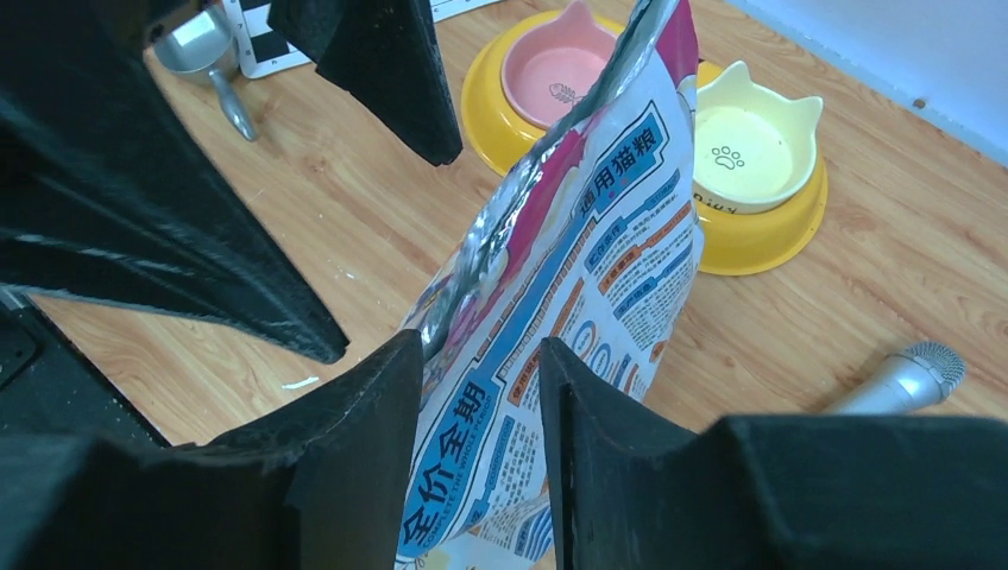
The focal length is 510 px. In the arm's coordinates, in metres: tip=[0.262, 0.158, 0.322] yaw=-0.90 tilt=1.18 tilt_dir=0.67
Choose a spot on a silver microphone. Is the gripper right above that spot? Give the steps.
Silver microphone: at (918, 374)
Where the gripper would land: (483, 368)
Gap right in the picture ≈ 0.340 m
Gap up in the picture ≈ 0.023 m
Picture right, in the arm's axes = (cos(yaw), sin(yaw)) = (cos(-0.90), sin(-0.90)) = (0.622, -0.783)
Picture up, in the arm's axes = (-sin(yaw), cos(yaw)) = (0.783, 0.622)
Move = gap right × picture right + gap up × picture up = 0.340 × (0.622, -0.783) + 0.023 × (0.783, 0.622) = (0.229, -0.252) m
Target = tip + move = (0.262, 0.158) + (0.229, -0.252) = (0.491, -0.094) m
Length of the move = √(0.229² + (-0.252)²) = 0.341 m
Lined up (within 0.02 m)? 0.341 ≥ 0.02, so no
